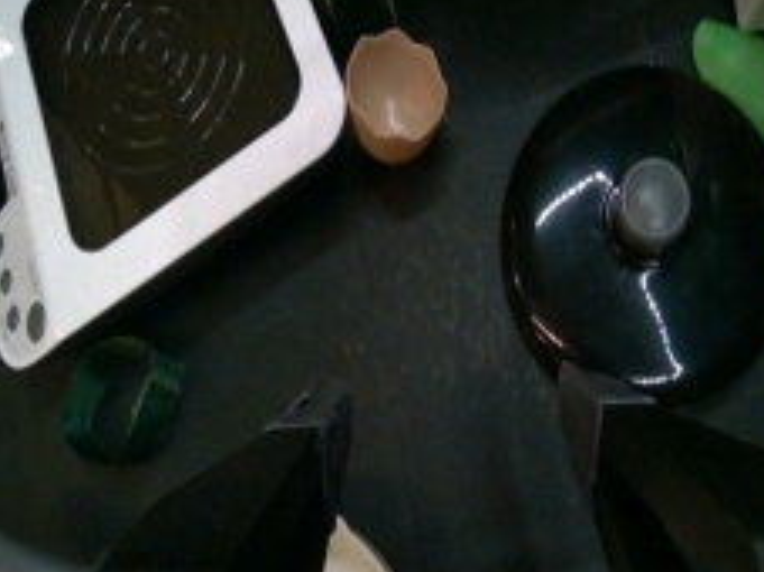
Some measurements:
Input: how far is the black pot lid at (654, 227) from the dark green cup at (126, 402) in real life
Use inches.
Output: Around 9.5 in.
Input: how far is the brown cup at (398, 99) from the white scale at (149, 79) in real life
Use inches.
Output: Around 4.6 in.
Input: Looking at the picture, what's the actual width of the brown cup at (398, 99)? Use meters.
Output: The brown cup at (398, 99): about 0.044 m.
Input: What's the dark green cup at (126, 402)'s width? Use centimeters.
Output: Approximately 4.7 cm.
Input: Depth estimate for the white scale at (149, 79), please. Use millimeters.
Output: The camera is 246 mm from the white scale at (149, 79).
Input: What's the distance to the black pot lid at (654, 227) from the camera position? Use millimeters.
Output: I'd estimate 205 mm.
